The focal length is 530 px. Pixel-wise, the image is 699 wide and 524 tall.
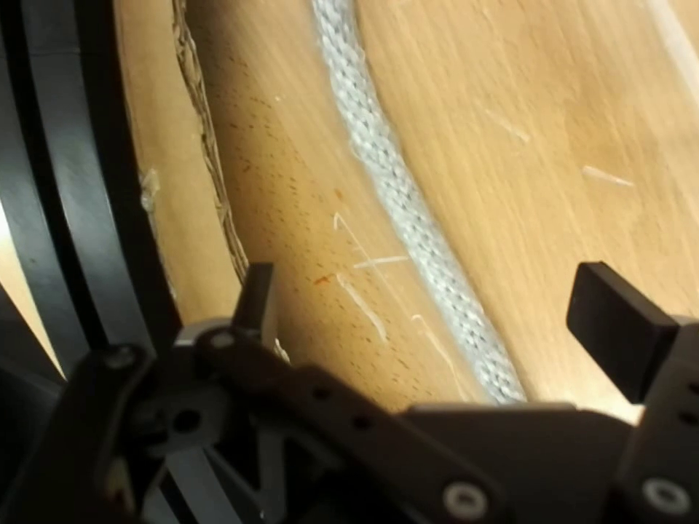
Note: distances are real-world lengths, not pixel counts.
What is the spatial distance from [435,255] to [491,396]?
7.5cm

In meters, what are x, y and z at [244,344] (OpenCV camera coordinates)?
(-0.022, 0.017, 0.110)

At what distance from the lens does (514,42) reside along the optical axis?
20.3 centimetres

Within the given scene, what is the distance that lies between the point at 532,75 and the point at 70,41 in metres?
0.171

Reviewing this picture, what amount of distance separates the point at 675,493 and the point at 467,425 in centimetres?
3.1

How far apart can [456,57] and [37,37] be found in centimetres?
15.9

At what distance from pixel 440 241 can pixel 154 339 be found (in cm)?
12.8

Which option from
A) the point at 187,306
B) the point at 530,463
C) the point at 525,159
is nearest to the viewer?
the point at 530,463

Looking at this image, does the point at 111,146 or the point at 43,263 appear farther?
the point at 43,263

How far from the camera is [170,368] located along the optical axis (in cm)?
10.9

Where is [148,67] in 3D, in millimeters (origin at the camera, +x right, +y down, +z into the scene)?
(-78, -75, 204)

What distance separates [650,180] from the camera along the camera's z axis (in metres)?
0.202

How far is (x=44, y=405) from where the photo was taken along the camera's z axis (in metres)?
1.115

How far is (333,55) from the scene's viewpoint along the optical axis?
0.704 feet

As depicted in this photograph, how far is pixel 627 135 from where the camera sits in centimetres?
20.0

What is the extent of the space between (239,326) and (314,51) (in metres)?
0.153

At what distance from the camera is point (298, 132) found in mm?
246

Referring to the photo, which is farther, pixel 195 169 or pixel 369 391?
pixel 369 391

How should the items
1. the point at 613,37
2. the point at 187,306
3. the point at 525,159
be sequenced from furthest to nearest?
the point at 187,306 > the point at 525,159 > the point at 613,37

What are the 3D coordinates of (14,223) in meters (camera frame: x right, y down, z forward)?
(-0.148, -0.017, 0.233)

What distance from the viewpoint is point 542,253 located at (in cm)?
22.4

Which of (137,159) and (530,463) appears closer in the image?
(530,463)

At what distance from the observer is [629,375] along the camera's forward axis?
13.4 centimetres
